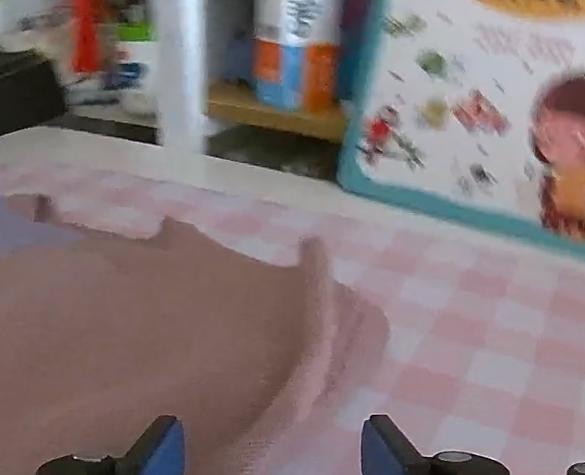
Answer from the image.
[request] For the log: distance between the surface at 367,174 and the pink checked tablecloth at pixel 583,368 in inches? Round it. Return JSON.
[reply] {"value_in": 9}
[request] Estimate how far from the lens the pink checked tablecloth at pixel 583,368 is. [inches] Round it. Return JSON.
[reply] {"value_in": 11}
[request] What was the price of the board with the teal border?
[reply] The photo cannot show that.
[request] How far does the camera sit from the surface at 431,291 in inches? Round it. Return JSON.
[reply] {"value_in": 13}
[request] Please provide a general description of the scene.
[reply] A brownish-pink piece of fabric lies loosely on a surface with a pink and white checked covering. Behind it are a white post, a shelf holding a white, blue and orange container, and a teal-edged board with colourful pictures. Dark gripper tips are visible along the bottom edge of the photo.
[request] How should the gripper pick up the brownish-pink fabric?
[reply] It should gently pinch a raised fold of the fabric and lift it slowly.
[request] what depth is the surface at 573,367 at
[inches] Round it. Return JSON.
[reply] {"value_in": 11}
